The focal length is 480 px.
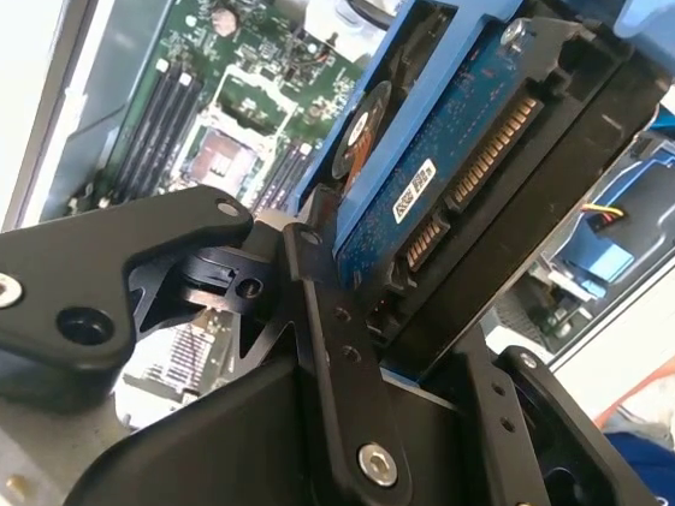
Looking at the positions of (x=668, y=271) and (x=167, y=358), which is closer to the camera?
(x=668, y=271)

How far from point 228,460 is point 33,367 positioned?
1.05 inches

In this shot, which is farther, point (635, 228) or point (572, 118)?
point (635, 228)

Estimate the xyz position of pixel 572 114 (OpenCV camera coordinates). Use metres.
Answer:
(0.041, -0.024, 0.081)

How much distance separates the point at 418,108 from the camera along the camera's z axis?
114 millimetres

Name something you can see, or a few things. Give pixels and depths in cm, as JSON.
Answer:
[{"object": "disk", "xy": [446, 170], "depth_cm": 9.7}]

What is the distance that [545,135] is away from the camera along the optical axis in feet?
0.28

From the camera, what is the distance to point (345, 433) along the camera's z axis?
6.5cm

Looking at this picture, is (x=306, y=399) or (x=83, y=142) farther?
(x=83, y=142)

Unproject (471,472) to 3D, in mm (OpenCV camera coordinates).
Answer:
(22, 37, 78)

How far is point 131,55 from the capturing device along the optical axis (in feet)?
1.21

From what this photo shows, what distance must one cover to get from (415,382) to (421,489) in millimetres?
37

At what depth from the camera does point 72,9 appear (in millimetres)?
259

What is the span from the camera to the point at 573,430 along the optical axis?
0.10 metres

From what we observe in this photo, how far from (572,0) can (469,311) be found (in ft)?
0.21

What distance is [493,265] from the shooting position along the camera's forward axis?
9.3 cm

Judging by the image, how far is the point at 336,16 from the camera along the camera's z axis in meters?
0.32

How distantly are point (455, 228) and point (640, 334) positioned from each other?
364 millimetres
